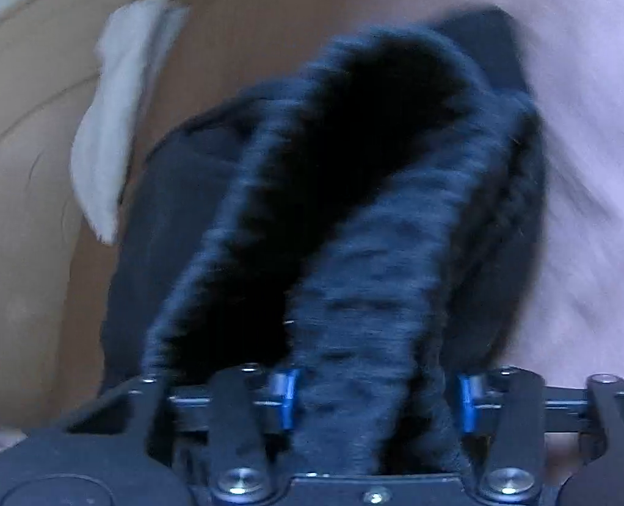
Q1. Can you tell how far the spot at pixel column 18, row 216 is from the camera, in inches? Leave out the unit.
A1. 28.6

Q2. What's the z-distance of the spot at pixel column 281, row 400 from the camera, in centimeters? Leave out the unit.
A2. 9.7

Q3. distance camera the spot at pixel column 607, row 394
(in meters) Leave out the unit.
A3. 0.073

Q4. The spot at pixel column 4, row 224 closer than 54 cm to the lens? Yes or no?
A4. No.

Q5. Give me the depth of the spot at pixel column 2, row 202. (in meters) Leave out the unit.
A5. 0.699

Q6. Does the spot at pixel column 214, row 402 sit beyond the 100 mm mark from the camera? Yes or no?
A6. No.

